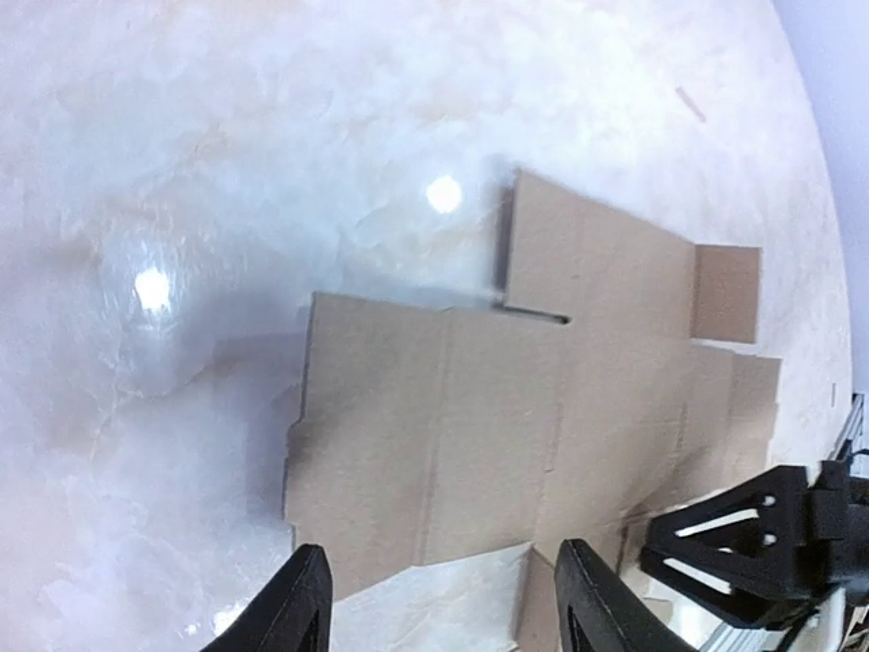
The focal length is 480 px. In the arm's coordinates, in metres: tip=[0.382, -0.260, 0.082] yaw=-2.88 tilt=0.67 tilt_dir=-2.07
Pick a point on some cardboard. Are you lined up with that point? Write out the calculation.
Cardboard: pixel (565, 413)
Going straight down, the gripper lands at: (349, 487)
Gap right in the image ≈ 0.102 m
Gap up in the image ≈ 0.012 m
Image right, in the arm's axes = (cos(yaw), sin(yaw)) = (cos(-2.88), sin(-2.88)) = (-0.966, -0.259)
Image up, in the arm's axes = (-sin(yaw), cos(yaw)) = (0.259, -0.966)
Move = gap right × image right + gap up × image up = 0.102 × (-0.966, -0.259) + 0.012 × (0.259, -0.966) = (-0.095, -0.038) m
Goal = tip + move = (0.382, -0.260) + (-0.095, -0.038) = (0.287, -0.298) m
Length of the move = √((-0.095)² + (-0.038)²) = 0.102 m
Lined up (within 0.02 m)? 0.102 ≥ 0.02, so no
